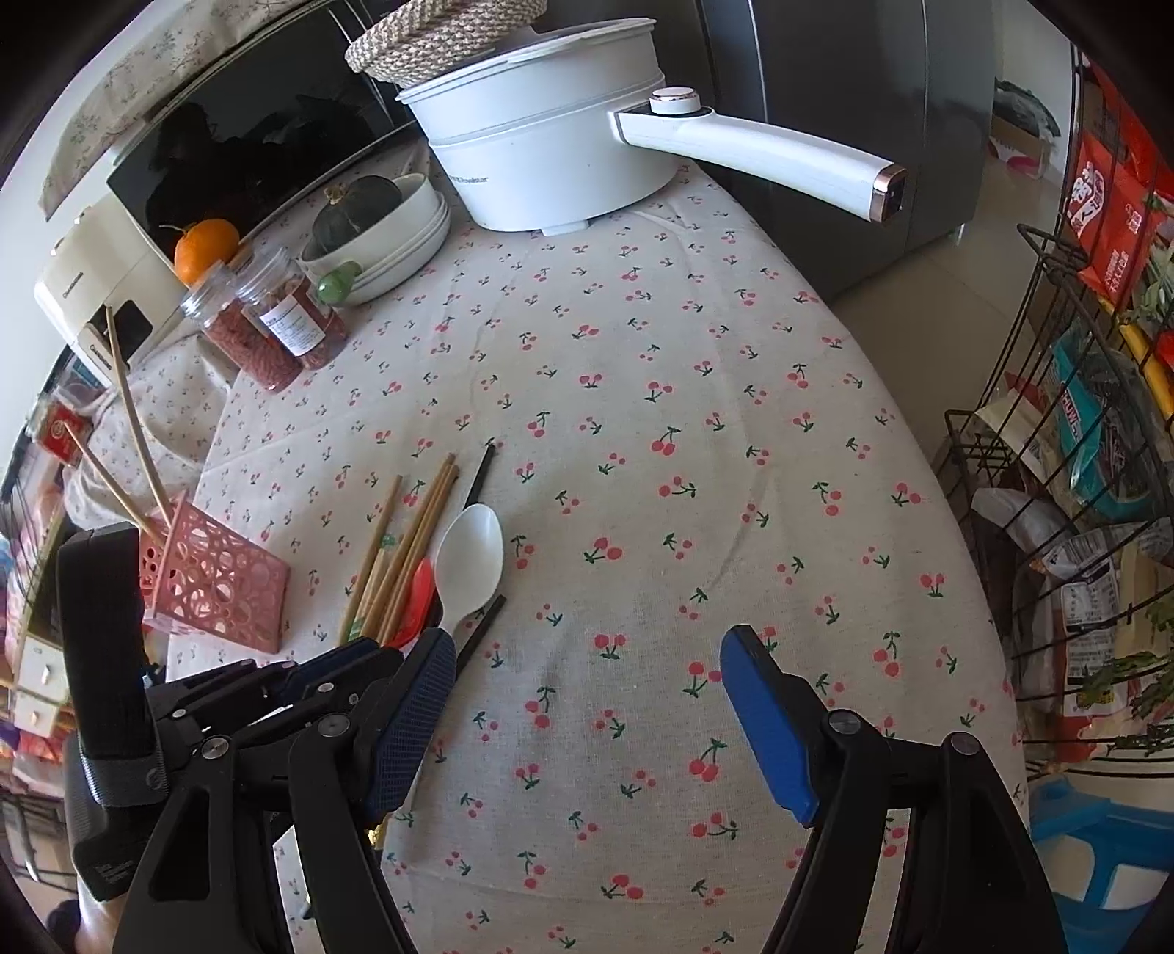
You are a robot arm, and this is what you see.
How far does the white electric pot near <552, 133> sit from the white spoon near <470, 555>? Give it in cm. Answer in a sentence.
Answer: Going straight from the white spoon near <470, 555> to the white electric pot near <552, 133> covers 30.6 centimetres.
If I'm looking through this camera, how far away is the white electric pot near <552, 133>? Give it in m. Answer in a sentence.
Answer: The white electric pot near <552, 133> sits 0.246 metres from the camera.
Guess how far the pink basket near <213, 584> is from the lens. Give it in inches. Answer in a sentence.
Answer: The range from the camera to the pink basket near <213, 584> is 7.7 inches.
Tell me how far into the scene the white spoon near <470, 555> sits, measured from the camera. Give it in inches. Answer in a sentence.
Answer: From where the picture was taken, the white spoon near <470, 555> is about 8.8 inches away.
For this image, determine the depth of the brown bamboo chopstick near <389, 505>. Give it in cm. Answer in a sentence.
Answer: From the viewpoint of this photo, the brown bamboo chopstick near <389, 505> is 25.6 centimetres away.
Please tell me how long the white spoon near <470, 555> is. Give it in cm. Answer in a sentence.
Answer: The estimated length of the white spoon near <470, 555> is 5.4 centimetres.
